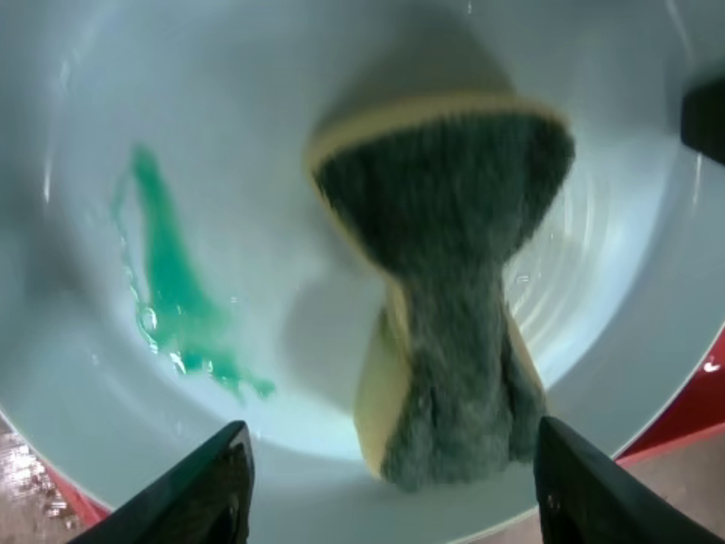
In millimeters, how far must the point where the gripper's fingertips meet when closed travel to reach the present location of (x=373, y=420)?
32

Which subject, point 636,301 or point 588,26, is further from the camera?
point 636,301

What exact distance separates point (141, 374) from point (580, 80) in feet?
0.430

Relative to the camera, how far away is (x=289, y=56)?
10.4 centimetres

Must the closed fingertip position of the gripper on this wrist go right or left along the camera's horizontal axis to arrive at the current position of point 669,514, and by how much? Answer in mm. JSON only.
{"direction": "right", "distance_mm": 32}

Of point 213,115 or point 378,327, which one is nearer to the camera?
point 213,115

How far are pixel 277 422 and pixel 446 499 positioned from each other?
0.196ft

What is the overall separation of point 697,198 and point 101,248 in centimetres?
15.4

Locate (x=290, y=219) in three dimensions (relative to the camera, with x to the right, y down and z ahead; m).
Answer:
(-0.017, -0.012, 0.119)

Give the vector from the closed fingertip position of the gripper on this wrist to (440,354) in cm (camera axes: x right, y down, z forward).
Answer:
(1.1, -1.6, 1.0)

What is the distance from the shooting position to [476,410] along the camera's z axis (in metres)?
0.110

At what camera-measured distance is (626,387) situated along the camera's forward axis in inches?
5.88

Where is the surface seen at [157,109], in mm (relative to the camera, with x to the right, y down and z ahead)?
(-42, -33, 103)

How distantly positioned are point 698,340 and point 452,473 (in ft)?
0.281

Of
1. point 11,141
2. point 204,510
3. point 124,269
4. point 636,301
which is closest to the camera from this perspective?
point 204,510

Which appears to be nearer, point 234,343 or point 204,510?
point 204,510

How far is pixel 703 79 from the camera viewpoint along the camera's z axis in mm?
116

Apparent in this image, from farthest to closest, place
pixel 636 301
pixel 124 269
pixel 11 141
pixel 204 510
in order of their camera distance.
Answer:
pixel 636 301 > pixel 124 269 > pixel 11 141 > pixel 204 510

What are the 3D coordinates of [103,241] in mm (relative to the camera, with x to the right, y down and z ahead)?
(-57, -7, 112)

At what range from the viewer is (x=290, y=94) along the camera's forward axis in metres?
0.107

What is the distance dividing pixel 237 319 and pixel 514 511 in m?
0.105

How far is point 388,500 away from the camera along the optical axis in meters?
0.153

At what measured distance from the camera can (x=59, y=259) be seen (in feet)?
0.360

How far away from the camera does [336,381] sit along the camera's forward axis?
14.0 centimetres

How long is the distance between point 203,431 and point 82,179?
0.234 feet

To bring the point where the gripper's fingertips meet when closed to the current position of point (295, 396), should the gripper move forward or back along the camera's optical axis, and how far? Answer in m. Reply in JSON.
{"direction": "forward", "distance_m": 0.045}

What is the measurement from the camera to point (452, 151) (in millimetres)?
87
